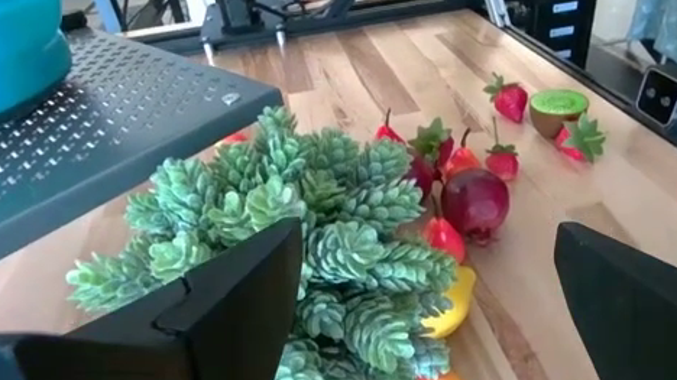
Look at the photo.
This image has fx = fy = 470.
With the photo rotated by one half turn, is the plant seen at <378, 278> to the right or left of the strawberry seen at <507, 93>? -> Right
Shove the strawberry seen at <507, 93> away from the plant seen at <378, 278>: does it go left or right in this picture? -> Right
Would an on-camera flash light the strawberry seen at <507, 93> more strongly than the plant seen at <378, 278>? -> No
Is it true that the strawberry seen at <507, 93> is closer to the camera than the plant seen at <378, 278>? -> No
